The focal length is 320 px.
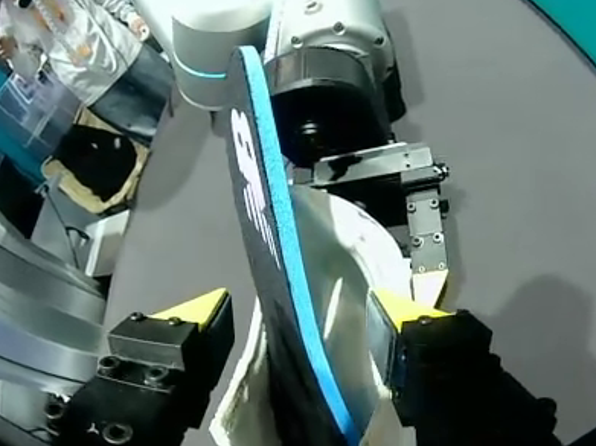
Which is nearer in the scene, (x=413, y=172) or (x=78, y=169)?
(x=413, y=172)

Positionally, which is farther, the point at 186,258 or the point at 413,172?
the point at 186,258

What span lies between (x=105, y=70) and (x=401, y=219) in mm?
1306

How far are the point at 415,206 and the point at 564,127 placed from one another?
6.35 inches

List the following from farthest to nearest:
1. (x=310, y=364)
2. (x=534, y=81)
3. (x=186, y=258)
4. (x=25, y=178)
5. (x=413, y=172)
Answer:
(x=25, y=178)
(x=186, y=258)
(x=534, y=81)
(x=413, y=172)
(x=310, y=364)

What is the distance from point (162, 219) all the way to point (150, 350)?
34.4 cm

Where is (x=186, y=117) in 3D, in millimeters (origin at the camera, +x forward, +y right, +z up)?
(486, -183, 168)

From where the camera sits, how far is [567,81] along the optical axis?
7.72 inches

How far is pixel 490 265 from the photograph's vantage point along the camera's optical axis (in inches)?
7.47

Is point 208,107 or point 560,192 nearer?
point 560,192

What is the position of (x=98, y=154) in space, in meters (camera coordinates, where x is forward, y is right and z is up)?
(1.618, -1.182, 0.364)

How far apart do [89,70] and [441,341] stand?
1.392 metres

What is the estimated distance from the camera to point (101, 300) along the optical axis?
27.72 inches

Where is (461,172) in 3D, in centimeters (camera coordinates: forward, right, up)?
(22.7, 12.7, 3.6)

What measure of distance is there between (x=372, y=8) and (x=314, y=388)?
26.0 centimetres

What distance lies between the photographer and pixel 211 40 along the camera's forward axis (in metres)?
0.253

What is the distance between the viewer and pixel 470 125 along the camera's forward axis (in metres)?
0.238

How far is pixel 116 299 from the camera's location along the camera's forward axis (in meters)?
0.372

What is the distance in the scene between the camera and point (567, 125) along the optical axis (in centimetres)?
18.7

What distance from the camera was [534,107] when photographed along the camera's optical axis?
210 millimetres

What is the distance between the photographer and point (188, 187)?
1.287ft

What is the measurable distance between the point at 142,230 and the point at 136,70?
3.542 ft

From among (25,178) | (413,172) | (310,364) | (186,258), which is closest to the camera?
(310,364)
